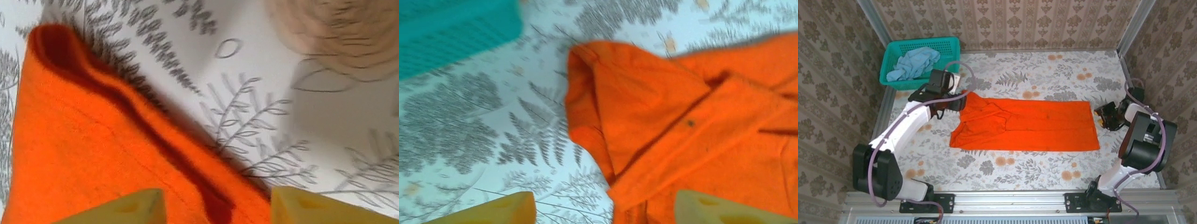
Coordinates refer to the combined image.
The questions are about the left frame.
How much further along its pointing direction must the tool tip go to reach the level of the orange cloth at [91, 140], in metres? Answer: 0.047 m
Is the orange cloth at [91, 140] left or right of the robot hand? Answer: left
